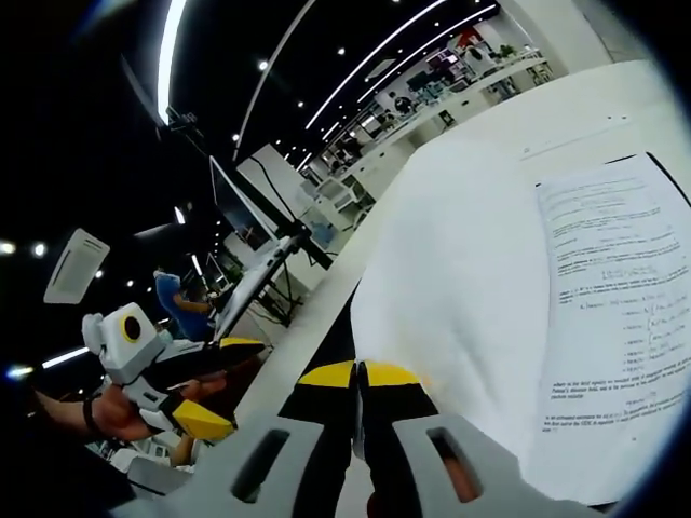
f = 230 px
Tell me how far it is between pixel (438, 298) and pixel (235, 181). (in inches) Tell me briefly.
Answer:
Roughly 16.8 in in a straight line.
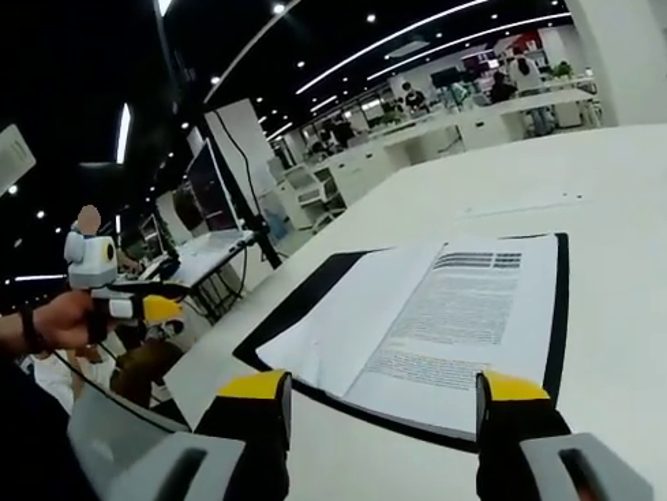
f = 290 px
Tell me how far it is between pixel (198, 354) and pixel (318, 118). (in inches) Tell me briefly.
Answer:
Roughly 221.5 in in a straight line.
